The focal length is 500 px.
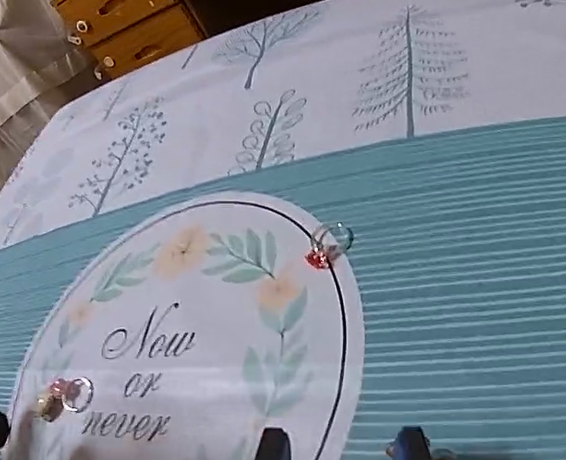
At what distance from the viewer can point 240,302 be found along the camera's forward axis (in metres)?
0.207

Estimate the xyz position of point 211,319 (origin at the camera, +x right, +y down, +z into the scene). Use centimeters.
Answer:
(-3.1, 3.7, 20.9)

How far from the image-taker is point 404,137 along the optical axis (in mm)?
228

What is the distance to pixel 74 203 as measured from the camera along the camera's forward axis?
13.87 inches

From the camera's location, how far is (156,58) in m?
1.213

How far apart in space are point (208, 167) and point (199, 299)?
9.6 cm

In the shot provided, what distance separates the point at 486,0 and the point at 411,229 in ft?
0.645

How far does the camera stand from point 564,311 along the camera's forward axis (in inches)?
5.50

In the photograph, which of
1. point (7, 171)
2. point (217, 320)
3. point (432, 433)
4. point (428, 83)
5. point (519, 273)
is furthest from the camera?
point (7, 171)

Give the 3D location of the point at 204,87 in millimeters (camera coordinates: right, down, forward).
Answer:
(-60, -109, 366)

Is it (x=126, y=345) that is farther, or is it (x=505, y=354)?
(x=126, y=345)

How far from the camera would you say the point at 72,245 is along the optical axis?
0.313m

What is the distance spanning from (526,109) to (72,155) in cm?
36.5

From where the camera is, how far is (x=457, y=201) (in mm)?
189

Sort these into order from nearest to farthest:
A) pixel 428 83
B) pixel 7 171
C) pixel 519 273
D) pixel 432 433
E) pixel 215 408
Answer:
1. pixel 432 433
2. pixel 519 273
3. pixel 215 408
4. pixel 428 83
5. pixel 7 171

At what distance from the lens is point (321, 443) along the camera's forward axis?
0.150 metres

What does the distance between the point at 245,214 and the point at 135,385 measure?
96 millimetres

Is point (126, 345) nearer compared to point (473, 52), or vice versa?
point (126, 345)

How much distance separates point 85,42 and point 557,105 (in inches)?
49.81

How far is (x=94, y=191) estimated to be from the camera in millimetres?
345

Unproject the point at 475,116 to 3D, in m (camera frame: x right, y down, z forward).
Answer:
(0.087, -0.055, 0.217)

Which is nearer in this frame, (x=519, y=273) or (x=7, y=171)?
(x=519, y=273)

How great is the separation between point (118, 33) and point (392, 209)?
118.2 cm
